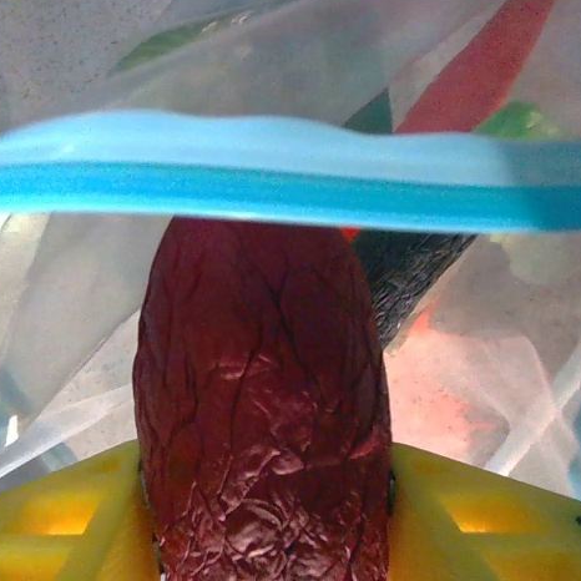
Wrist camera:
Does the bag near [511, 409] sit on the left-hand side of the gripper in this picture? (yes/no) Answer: no
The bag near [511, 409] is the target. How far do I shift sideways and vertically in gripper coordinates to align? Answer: right 0.110 m / down 0.073 m
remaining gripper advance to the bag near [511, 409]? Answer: approx. 0.103 m
